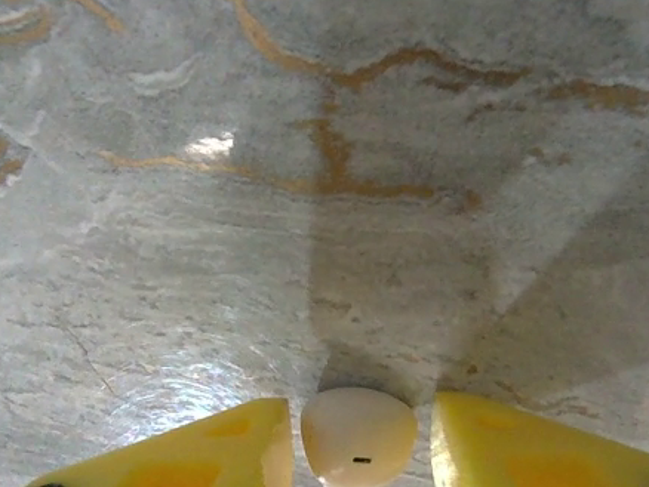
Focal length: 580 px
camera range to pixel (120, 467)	73 millimetres.
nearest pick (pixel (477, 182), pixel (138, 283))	Pixel (477, 182).
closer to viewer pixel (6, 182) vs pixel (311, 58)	Pixel (311, 58).
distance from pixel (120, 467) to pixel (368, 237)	41 millimetres.
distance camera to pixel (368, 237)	75 millimetres.
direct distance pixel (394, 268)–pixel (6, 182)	55 millimetres.
